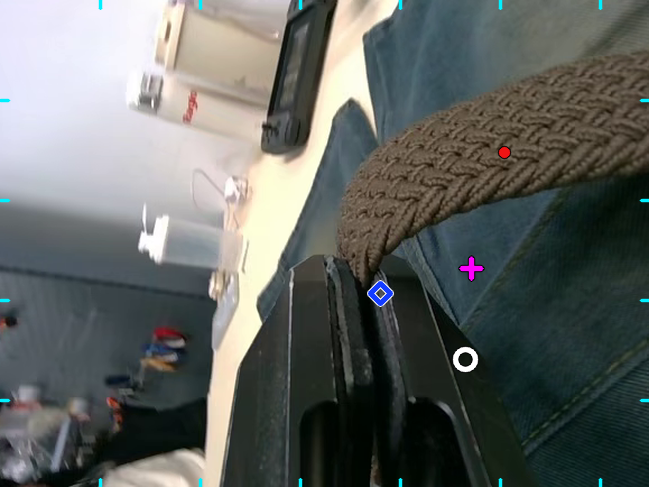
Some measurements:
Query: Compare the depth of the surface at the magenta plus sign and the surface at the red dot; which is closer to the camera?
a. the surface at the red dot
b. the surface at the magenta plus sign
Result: a. the surface at the red dot
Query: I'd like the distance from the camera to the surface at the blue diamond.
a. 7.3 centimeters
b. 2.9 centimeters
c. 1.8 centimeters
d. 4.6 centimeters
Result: a. 7.3 centimeters
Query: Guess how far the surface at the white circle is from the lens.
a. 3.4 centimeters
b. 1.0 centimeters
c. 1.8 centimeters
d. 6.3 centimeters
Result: d. 6.3 centimeters
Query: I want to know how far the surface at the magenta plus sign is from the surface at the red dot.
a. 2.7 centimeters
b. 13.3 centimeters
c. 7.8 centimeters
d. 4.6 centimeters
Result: b. 13.3 centimeters
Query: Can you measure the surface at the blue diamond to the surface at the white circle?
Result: 1.7 centimeters.
